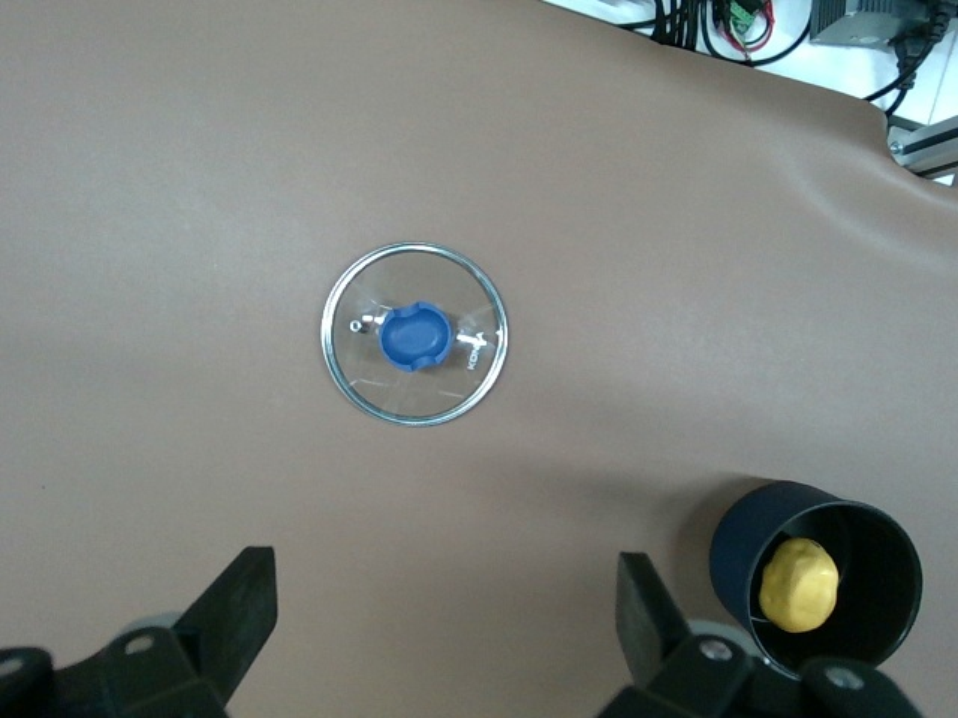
fingers to the lid @ (448, 394) forward along the tool axis:
39.4 cm.
